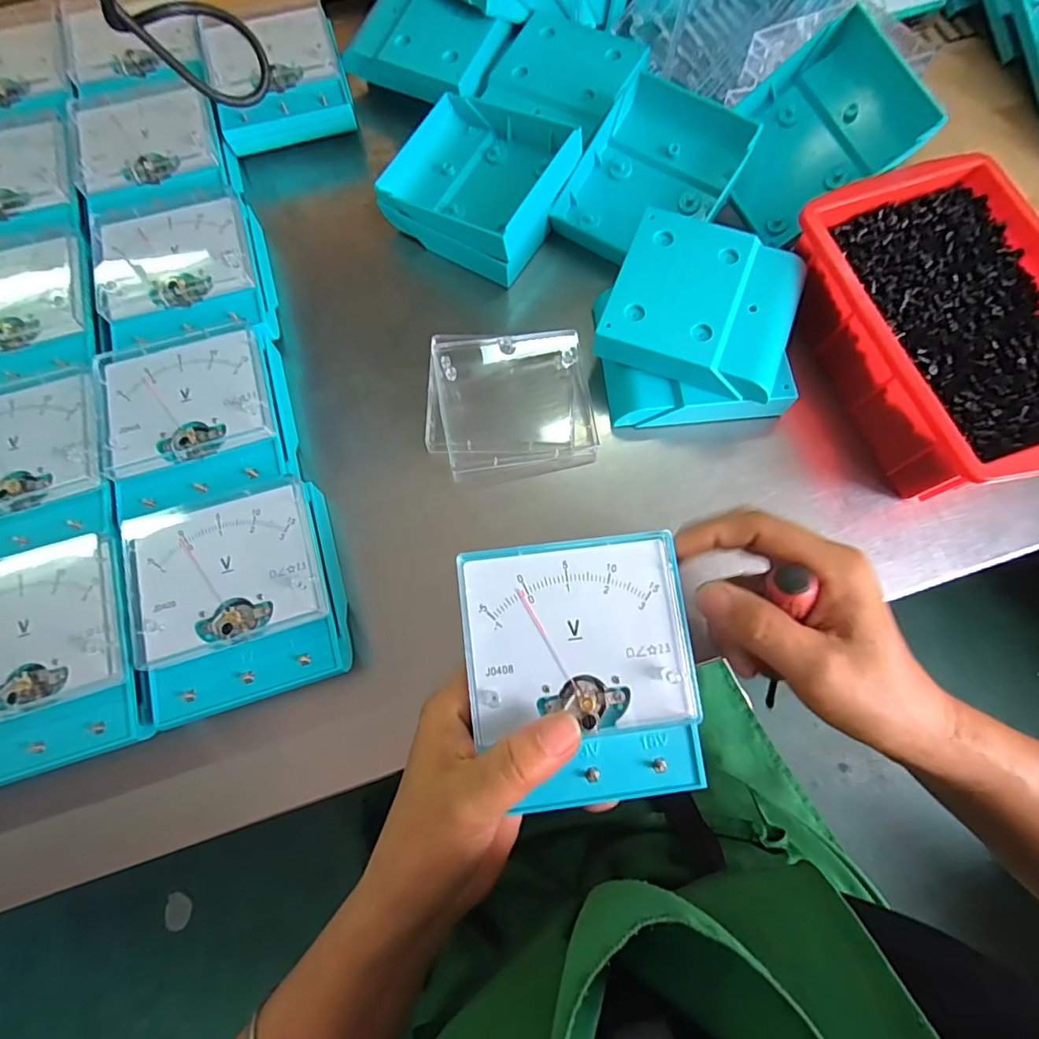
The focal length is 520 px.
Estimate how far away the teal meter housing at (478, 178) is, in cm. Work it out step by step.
Edges: (390, 162), (545, 237)
Physical size ≈ 12.7 cm
Size in the image = sqrt((545 - 390)^2 + (237 - 162)^2) = 172 px
Distance from the camera = focal length * physical size / size in the image = 520 * 12.7 / 172 = 38.4 cm
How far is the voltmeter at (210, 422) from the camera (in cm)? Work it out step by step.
Edges: (102, 443), (291, 401)
Physical size ≈ 12.4 cm
Size in the image = sqrt((291 - 102)^2 + (443 - 401)^2) = 194 px
Distance from the camera = focal length * physical size / size in the image = 520 * 12.4 / 194 = 33.2 cm
